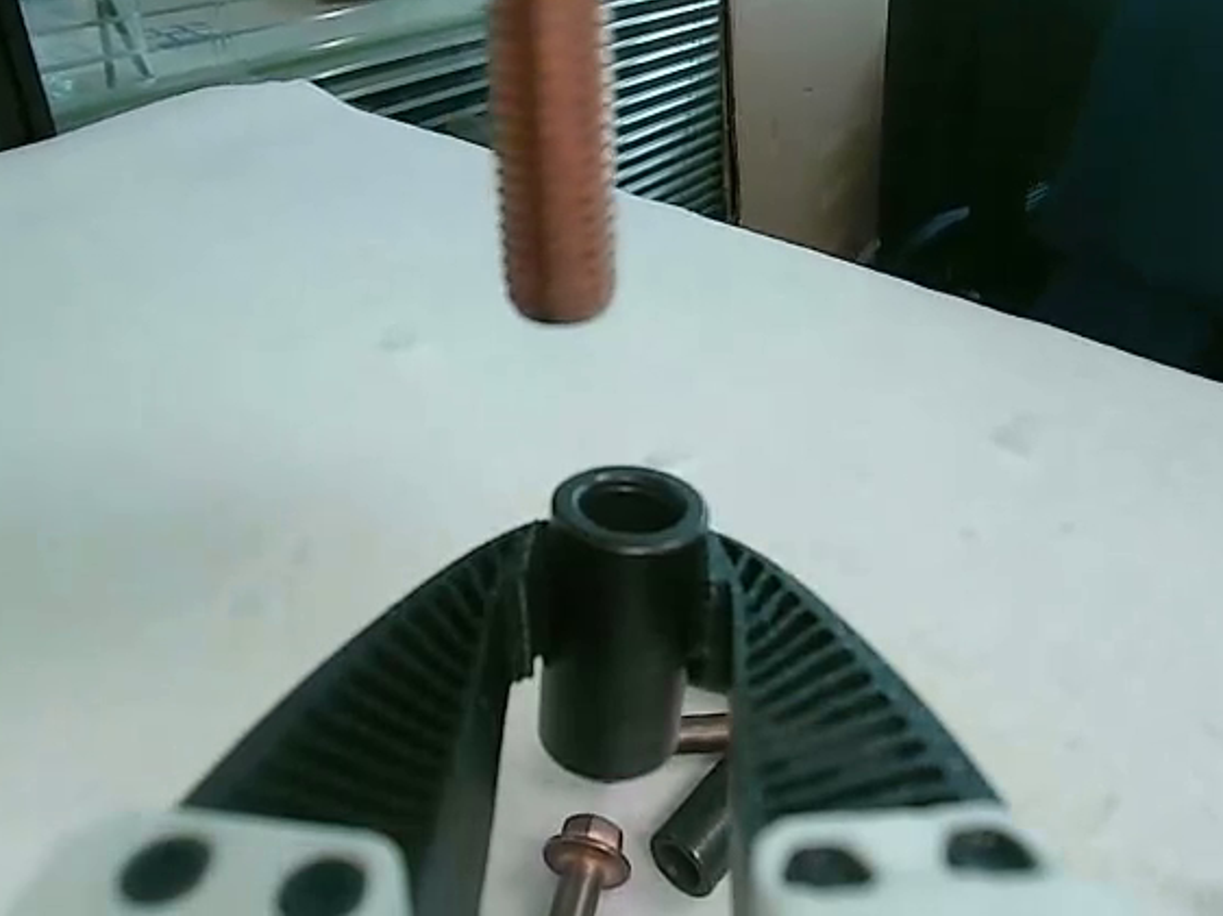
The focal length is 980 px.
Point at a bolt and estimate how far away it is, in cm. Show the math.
Position in the image: (582, 851)
Opposite edges: (550, 867), (628, 861)
Apparent span = sqrt((628 - 550)^2 + (867 - 861)^2) = 78 px
Actual span: about 1.8 cm
Depth = focal length * actual span / apparent span = 980 * 1.8 / 78 = 22.6 cm
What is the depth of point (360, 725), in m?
0.093
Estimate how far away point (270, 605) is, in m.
0.308
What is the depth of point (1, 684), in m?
0.281
